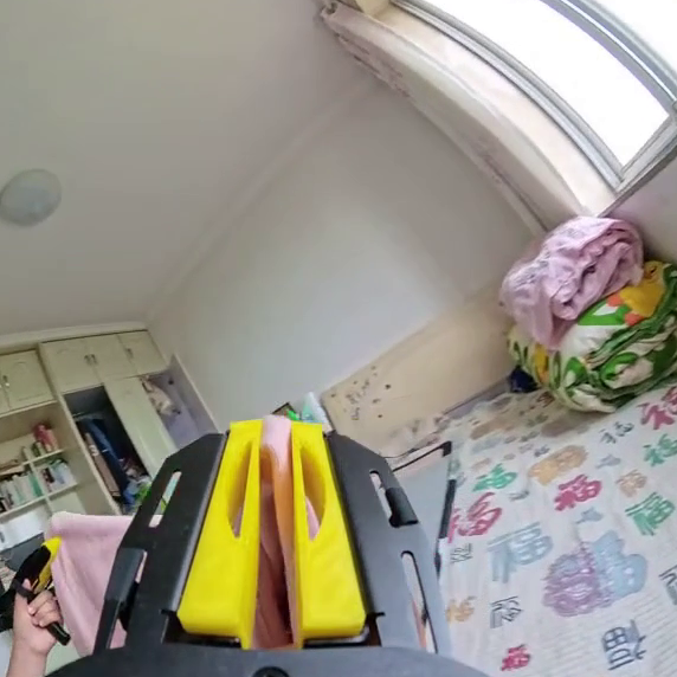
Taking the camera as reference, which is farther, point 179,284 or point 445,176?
point 179,284

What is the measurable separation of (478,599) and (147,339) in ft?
17.443

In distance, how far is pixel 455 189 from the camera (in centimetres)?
339.0

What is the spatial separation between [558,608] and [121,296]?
520.3cm

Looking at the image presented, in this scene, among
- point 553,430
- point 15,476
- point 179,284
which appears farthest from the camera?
point 179,284

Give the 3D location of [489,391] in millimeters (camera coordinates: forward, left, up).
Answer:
(3142, -1478, -437)

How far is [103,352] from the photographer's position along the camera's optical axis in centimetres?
401.4

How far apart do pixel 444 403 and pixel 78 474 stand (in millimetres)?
4645

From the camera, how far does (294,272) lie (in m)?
4.080

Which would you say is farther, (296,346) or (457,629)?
(296,346)

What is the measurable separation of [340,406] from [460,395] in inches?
53.99

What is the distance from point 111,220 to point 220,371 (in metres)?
2.428

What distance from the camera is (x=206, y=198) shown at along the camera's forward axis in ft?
12.441

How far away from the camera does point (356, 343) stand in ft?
12.597

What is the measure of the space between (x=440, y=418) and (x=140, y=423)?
3.769 metres

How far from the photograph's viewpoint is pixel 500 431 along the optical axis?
216.5 cm

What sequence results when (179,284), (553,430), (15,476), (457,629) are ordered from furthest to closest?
1. (179,284)
2. (15,476)
3. (553,430)
4. (457,629)

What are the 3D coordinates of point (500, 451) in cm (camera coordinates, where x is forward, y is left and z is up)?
(185.9, -99.8, -61.4)

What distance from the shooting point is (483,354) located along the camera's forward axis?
330.5cm

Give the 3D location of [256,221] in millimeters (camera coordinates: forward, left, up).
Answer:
(4240, 992, 1533)

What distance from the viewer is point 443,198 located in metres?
3.441

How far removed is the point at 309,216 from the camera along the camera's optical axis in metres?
3.977

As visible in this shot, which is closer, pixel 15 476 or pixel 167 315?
pixel 15 476
